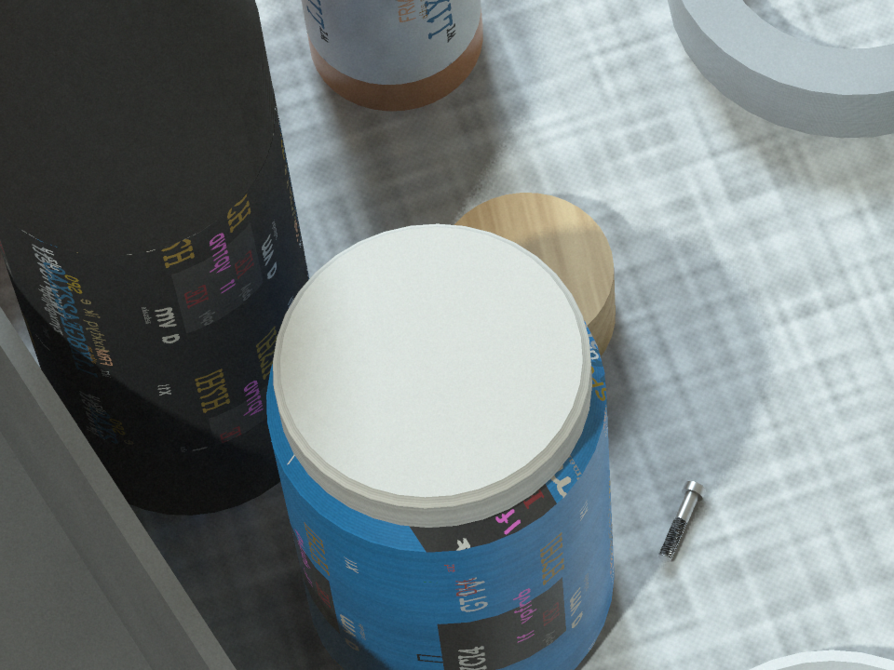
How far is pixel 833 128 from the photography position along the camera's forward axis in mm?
1075

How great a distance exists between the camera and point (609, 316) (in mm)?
1041

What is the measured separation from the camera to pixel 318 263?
1.07 m

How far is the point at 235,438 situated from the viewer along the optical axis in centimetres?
100.2

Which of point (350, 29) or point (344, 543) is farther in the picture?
point (350, 29)

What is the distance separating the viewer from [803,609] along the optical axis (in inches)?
39.86

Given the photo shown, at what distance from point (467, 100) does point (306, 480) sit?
0.21 meters

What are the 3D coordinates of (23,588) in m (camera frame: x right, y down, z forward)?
(-0.116, 0.069, 1.025)

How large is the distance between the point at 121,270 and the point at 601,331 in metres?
0.18

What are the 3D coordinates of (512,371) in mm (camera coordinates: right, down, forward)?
(16, 9, 900)

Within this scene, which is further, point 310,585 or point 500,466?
point 310,585

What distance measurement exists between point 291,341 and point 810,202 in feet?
0.72

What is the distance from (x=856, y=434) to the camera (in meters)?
1.04

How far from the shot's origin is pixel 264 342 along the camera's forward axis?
97.2cm

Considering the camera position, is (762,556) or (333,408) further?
(762,556)

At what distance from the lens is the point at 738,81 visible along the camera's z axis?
1075 mm

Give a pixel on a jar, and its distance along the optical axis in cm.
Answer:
[444,456], 89.1 cm

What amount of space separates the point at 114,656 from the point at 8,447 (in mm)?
71
